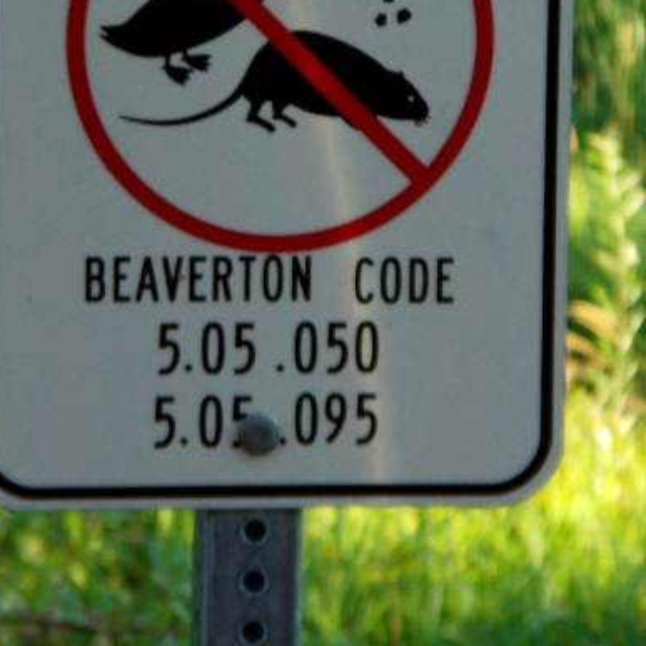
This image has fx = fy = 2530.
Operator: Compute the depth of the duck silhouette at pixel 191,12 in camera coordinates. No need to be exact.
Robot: 1.3m from the camera.
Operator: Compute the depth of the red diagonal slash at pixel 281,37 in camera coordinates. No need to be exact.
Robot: 1.3m from the camera.
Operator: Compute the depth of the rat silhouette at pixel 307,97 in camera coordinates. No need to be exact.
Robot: 1.3m from the camera.
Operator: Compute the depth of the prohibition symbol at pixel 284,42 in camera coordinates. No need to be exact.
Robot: 1.3m from the camera.
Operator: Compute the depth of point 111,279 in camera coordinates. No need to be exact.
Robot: 1.3m from the camera.
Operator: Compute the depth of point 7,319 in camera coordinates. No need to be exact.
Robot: 1.3m from the camera.
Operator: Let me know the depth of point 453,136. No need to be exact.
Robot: Roughly 1.3m.
